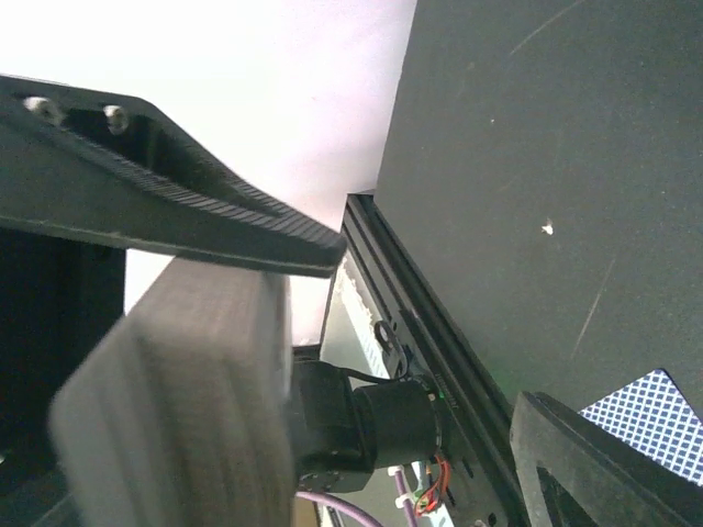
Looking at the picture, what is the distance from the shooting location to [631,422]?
0.637ft

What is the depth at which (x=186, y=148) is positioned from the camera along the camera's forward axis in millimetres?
107

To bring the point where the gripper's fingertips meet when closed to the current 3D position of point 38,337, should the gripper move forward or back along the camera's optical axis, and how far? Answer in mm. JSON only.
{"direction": "forward", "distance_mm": 20}

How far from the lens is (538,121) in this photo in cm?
24.6

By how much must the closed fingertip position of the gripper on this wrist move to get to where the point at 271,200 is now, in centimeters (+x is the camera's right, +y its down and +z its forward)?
(-2.0, -4.8, 0.2)

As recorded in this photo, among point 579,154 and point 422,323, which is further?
point 422,323

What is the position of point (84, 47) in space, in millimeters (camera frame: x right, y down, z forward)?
(-253, -209, 409)

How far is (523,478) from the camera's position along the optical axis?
3.50 inches

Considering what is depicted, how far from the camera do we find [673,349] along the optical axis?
0.176 meters

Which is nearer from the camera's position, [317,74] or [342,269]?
[317,74]

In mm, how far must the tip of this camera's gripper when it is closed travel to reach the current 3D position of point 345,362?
512

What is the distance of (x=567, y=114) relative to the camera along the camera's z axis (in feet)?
0.742

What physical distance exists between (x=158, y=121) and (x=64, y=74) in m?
0.415

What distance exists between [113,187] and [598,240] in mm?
213

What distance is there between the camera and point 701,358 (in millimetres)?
166

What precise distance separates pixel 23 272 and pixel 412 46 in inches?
14.93

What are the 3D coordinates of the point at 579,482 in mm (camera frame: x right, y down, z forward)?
(37, 35, 67)

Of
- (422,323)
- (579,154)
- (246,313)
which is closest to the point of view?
(246,313)

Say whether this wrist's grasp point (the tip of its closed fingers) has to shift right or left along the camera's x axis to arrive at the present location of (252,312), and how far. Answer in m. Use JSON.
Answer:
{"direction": "left", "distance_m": 0.017}

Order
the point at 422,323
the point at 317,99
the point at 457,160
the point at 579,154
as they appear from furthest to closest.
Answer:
the point at 317,99
the point at 422,323
the point at 457,160
the point at 579,154

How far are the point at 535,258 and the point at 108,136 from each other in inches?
8.92

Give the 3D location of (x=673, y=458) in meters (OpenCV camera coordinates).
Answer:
(0.136, 0.080, 0.177)

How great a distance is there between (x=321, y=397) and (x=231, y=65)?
35.5 cm

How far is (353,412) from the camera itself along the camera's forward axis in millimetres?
307

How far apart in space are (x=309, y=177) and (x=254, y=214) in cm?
48.2

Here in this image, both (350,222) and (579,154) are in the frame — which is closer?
(579,154)

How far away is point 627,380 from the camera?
196 millimetres
